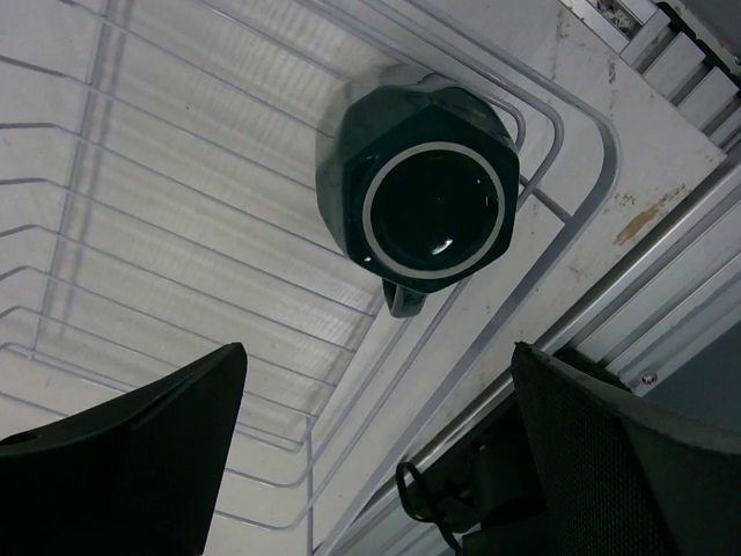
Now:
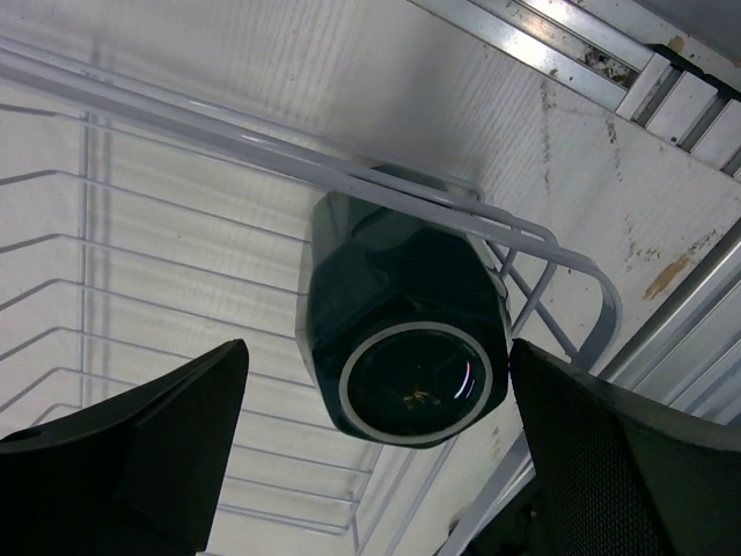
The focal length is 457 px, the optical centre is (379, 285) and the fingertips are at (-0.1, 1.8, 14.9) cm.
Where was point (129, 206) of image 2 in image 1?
[140, 64]
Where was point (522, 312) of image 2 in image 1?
[522, 194]
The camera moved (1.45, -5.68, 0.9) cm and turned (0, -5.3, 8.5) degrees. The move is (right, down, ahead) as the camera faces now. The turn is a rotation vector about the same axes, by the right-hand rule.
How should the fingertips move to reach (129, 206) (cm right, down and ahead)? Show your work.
In image 1: (140, 64)
Lens distortion: small
Corrected for the turn = (140, 64) rotated by (0, 5.3, -8.5) degrees = (163, 107)
Parallax in y = 107 - 206 = -99 px
Pixels from centre = 107 - 285 = -178 px
Depth = (focal length * move down - pixels from centre * move ahead) / parallax = (457 * (-5.68) - (-178) * 0.9) / (-99) = (-2595.76 - (-160.2)) / (-99) = -2435.56 / (-99) = 24.6 cm
Right of the camera: about -13.7 cm
Down from the camera: about -4.3 cm
Offset = (right, down, depth) - fingertips = (-13.7, -4.3, 24.6) - (-0.1, 1.8, 14.9) = (-13.6, -6.1, 9.7) cm
Between the fingers? no
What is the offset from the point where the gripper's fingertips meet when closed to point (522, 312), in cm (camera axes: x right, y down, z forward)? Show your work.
In image 1: (522, 194)
Lens distortion: small
Corrected for the turn = (522, 194) rotated by (0, 5.3, -8.5) degrees = (554, 167)
Parallax in y = 167 - 312 = -145 px
Pixels from centre = 167 - 285 = -118 px
Depth = (focal length * move down - pixels from centre * move ahead) / parallax = (457 * (-5.68) - (-118) * 0.9) / (-145) = (-2595.76 - (-106.2)) / (-145) = -2489.56 / (-145) = 17.2 cm
Right of the camera = (x - centre x) * depth / focal length = (522 - 379) * 17.2 / 457 = 5.4 cm
Down from the camera = (y - centre y) * depth / focal length = (312 - 285) * 17.2 / 457 = 1.0 cm
Offset = (right, down, depth) - fingertips = (5.4, 1.0, 17.2) - (-0.1, 1.8, 14.9) = (5.5, -0.8, 2.3) cm
Between the fingers? no
